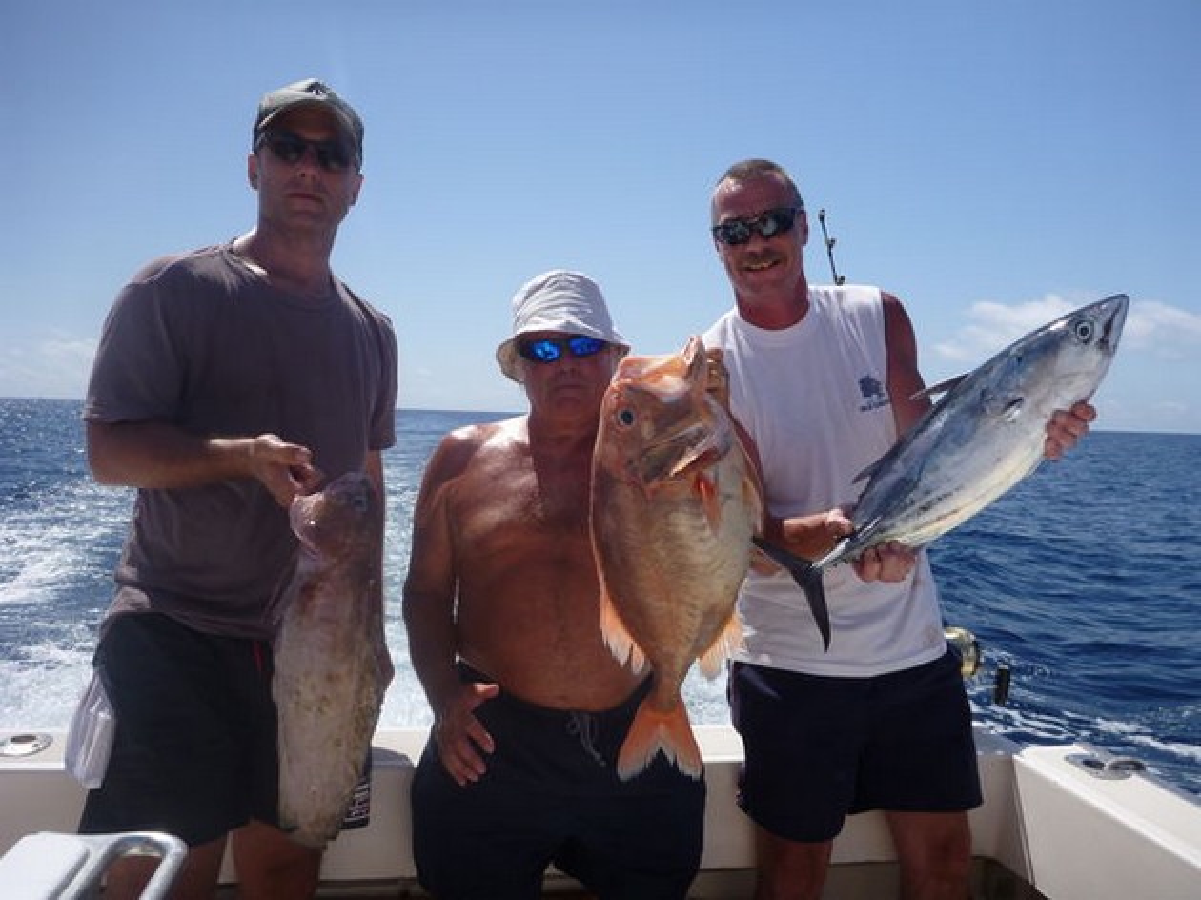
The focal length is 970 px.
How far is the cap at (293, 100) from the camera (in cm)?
156.0
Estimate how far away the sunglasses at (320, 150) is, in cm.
155.5
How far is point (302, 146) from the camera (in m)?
1.532
